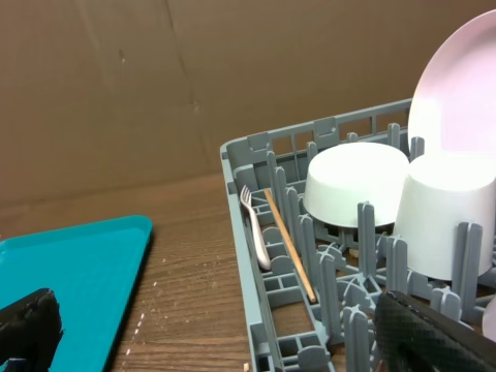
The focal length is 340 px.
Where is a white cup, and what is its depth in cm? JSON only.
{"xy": [451, 185], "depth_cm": 24.4}
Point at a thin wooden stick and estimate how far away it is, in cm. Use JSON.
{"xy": [267, 191], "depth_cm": 49.1}
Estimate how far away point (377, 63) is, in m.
0.536
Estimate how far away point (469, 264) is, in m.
0.246
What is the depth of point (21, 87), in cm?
62.8
